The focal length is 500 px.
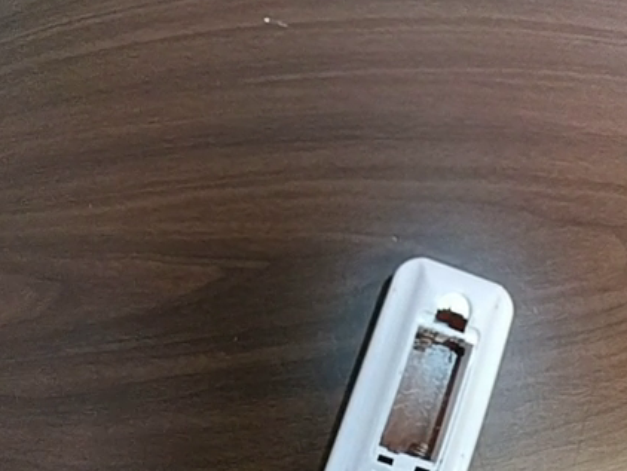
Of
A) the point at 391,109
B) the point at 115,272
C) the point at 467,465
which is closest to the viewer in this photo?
the point at 467,465

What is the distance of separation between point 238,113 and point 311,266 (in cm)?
8.2

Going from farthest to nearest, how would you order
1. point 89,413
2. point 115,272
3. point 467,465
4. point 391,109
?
point 391,109, point 115,272, point 89,413, point 467,465

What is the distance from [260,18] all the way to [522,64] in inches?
5.60

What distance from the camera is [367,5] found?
256mm

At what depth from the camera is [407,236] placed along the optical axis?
20.8 cm

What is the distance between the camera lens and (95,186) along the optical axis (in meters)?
0.219

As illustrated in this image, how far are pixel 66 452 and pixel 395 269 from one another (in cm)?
15.9

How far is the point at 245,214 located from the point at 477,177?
104 mm

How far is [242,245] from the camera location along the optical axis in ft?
0.681

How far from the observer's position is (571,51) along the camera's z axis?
247 mm

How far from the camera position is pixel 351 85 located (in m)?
0.235

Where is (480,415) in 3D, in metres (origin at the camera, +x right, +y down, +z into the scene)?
(0.060, 0.066, 0.166)

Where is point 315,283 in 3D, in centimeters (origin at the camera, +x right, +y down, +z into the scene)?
(0.1, 1.9, 20.1)

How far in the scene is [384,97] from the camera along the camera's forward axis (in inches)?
9.16

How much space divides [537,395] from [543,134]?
12.7 cm

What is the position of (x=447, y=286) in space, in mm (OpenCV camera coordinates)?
(49, 19, 179)

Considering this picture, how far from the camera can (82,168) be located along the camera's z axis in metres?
0.222

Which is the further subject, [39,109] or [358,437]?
[39,109]

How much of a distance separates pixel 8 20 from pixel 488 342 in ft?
1.080

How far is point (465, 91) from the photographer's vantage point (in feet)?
0.769

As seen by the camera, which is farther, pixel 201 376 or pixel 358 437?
pixel 201 376

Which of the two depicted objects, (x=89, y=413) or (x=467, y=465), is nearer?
(x=467, y=465)
